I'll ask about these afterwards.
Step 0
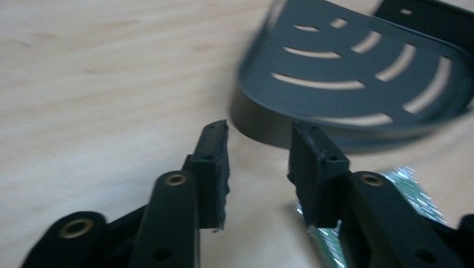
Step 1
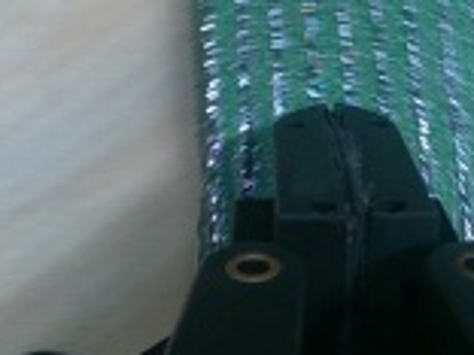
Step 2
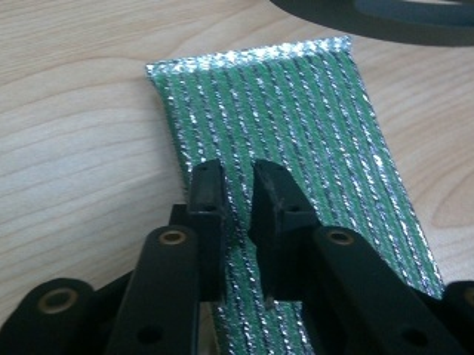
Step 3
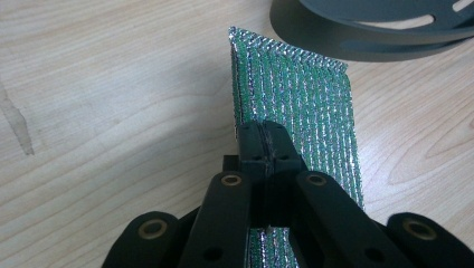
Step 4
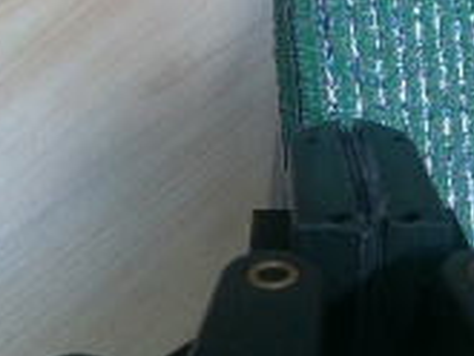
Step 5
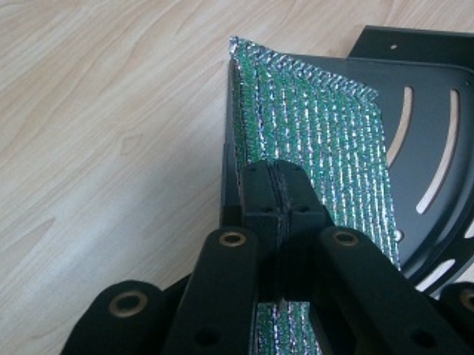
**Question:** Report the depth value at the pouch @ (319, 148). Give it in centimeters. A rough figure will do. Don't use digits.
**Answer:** fifteen centimetres

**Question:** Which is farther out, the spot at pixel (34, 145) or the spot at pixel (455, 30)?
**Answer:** the spot at pixel (455, 30)

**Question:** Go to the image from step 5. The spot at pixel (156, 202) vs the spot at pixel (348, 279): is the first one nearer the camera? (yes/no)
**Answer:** no

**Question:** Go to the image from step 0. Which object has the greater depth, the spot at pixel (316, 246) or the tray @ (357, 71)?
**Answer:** the tray @ (357, 71)

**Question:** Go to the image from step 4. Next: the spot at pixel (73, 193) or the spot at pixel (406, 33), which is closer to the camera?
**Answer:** the spot at pixel (406, 33)

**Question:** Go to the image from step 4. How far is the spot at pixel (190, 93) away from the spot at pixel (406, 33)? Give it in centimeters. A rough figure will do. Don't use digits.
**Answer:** eleven centimetres

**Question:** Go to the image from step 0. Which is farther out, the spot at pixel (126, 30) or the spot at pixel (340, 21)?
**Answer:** the spot at pixel (340, 21)

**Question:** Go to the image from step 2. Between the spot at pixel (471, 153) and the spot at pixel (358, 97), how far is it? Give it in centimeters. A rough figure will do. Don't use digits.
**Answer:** six centimetres

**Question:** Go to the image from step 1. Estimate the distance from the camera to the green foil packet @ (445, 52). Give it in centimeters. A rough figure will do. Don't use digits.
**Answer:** twelve centimetres

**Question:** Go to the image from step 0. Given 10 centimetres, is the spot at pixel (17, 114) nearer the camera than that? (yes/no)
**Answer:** no

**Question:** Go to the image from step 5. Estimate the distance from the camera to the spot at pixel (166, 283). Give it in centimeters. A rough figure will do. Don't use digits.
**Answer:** twenty-one centimetres

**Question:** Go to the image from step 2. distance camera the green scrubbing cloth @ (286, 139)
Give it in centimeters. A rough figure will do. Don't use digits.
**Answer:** thirteen centimetres

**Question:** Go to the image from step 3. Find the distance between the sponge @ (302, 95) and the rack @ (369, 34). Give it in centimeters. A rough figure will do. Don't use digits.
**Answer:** seven centimetres

